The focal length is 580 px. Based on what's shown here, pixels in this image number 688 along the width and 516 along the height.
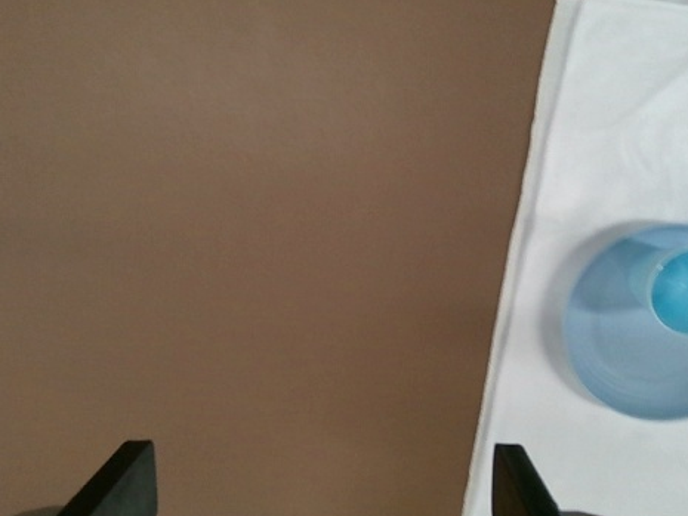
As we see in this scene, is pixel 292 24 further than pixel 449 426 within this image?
No

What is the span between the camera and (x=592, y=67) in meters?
0.528

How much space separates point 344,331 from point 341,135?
20.3cm

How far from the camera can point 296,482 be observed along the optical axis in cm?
64.4

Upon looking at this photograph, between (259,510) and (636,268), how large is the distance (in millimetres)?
486

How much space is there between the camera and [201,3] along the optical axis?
1.865 feet

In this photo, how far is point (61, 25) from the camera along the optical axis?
0.591 meters

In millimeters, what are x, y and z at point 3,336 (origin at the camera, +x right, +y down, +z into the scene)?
(-389, 90, 661)

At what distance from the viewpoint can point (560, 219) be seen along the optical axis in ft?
1.824

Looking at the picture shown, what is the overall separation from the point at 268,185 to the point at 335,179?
0.227ft

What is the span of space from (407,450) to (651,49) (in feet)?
1.532

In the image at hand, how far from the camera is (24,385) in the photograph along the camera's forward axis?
2.195 ft

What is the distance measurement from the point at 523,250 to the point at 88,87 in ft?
1.561

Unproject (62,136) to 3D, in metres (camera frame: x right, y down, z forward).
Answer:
(-0.297, -0.128, 0.612)

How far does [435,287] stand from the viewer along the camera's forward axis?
1.922 feet

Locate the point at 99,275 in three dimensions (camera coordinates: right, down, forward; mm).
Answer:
(-267, 20, 633)

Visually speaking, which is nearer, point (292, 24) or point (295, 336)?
point (292, 24)

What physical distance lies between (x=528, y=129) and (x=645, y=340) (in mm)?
240

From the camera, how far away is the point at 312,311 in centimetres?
60.8

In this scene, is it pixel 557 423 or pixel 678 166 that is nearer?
pixel 678 166

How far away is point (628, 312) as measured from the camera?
557 millimetres
